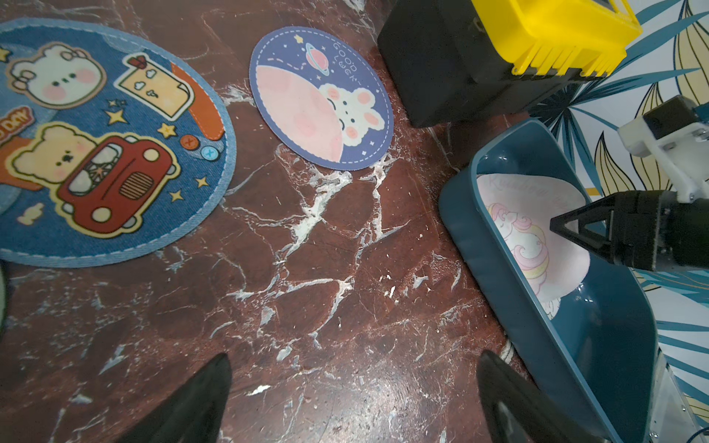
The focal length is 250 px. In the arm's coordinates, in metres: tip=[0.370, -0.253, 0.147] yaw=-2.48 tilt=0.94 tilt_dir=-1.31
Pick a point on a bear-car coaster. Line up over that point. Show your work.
Bear-car coaster: at (103, 141)
Going straight down, the gripper lands at: (279, 340)
Offset right in the image ≈ -0.141 m
Offset up in the image ≈ 0.129 m
Image right, in the arm's axes = (cos(yaw), sin(yaw)) = (cos(-2.48), sin(-2.48)) = (-0.789, -0.614)
Image up, in the arm's axes = (-sin(yaw), cos(yaw)) = (0.614, -0.789)
Move = offset right × image right + offset up × image up = -0.141 × (-0.789, -0.614) + 0.129 × (0.614, -0.789) = (0.190, -0.015) m
New position = tip + move = (0.370, -0.253) + (0.190, -0.015) = (0.560, -0.268) m
Length of the move = √(0.190² + (-0.015)²) = 0.191 m
Lined up to begin with (within 0.02 m)? 0.191 ≥ 0.02, so no
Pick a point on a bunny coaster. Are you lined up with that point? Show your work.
Bunny coaster: at (322, 99)
Going straight down, the gripper lands at: (279, 340)
Offset right in the image ≈ 0.021 m
Offset up in the image ≈ 0.237 m
Image right, in the arm's axes = (cos(yaw), sin(yaw)) = (cos(-2.48), sin(-2.48)) = (-0.789, -0.614)
Image up, in the arm's axes = (-sin(yaw), cos(yaw)) = (0.614, -0.789)
Move = offset right × image right + offset up × image up = 0.021 × (-0.789, -0.614) + 0.237 × (0.614, -0.789) = (0.129, -0.200) m
New position = tip + move = (0.370, -0.253) + (0.129, -0.200) = (0.499, -0.453) m
Length of the move = √(0.129² + (-0.200)²) = 0.238 m
Lined up (within 0.02 m)? 0.238 ≥ 0.02, so no
